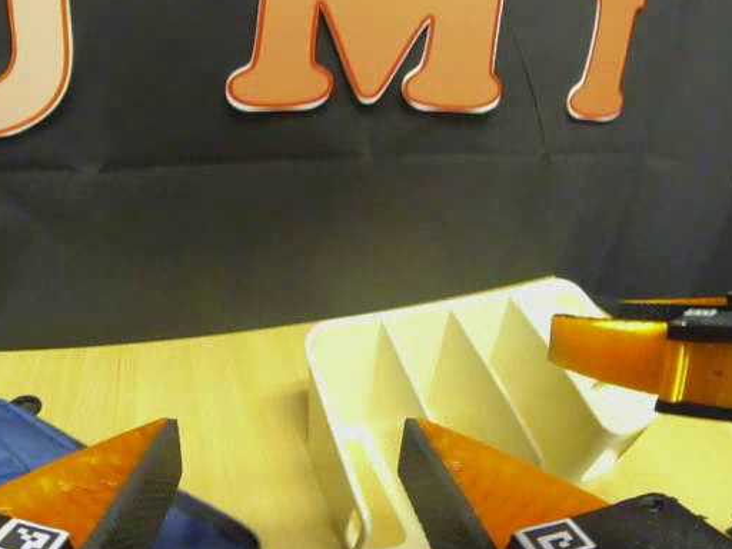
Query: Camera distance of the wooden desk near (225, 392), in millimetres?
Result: 568 millimetres.
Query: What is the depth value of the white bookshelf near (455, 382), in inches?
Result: 19.2 inches.
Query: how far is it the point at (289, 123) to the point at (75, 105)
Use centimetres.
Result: 24.2 centimetres.
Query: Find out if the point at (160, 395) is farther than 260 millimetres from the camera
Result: Yes.
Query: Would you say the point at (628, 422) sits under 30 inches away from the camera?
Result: Yes.
